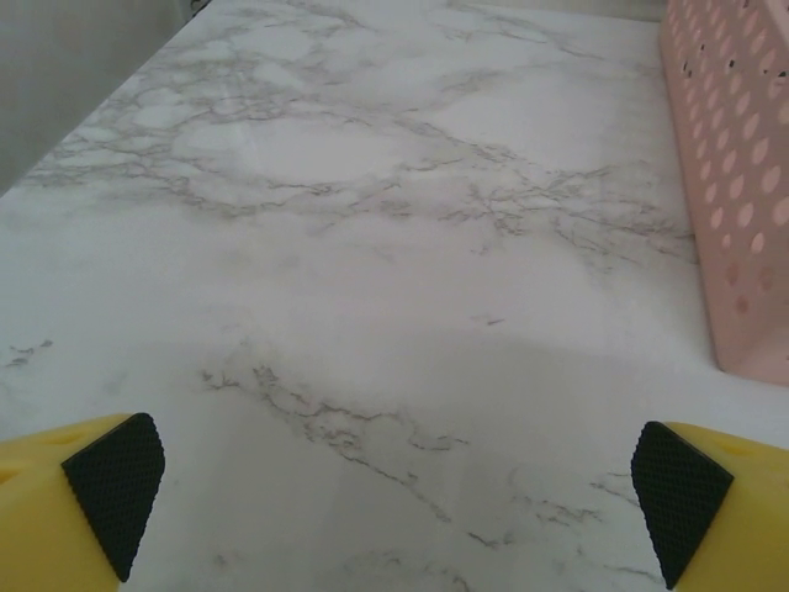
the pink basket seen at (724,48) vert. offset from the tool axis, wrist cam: up: 0.07 meters
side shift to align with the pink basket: right: 0.14 meters
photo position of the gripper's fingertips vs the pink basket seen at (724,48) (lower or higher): lower
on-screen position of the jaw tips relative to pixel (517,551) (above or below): above
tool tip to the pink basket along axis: 0.16 meters
